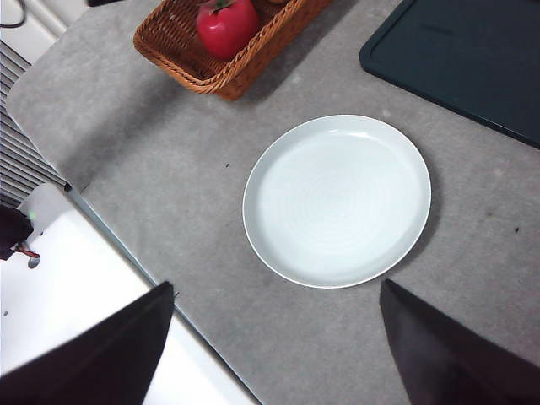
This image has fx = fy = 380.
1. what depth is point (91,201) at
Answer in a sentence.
Point (91,201) sits about 0.503 meters away.
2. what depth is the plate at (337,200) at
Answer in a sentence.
The plate at (337,200) sits about 0.382 meters away.
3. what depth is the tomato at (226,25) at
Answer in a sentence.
The tomato at (226,25) sits about 0.448 meters away.
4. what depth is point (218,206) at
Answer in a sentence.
Point (218,206) sits about 0.432 meters away.
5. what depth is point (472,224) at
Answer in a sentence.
Point (472,224) sits about 0.334 meters away.
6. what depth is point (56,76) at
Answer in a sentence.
Point (56,76) sits about 0.649 meters away.
